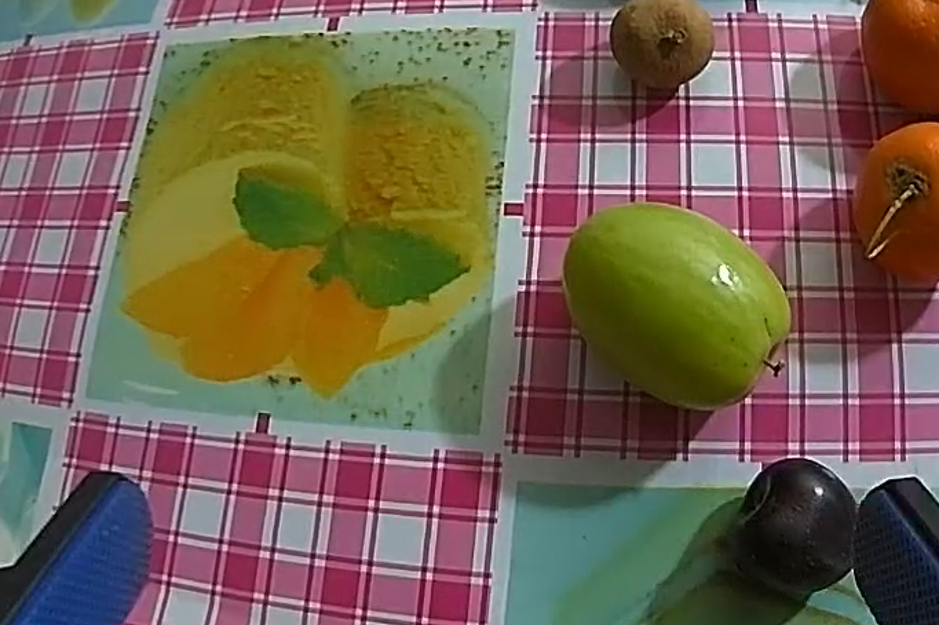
Would shoving the orange seen at (935,33) leftward bring it closer to the middle of the picture?
Answer: yes
To keep the orange seen at (935,33) from colliding with the green fruit seen at (668,295), which sideways direction in the image should it not be moved, right or left?
Answer: left
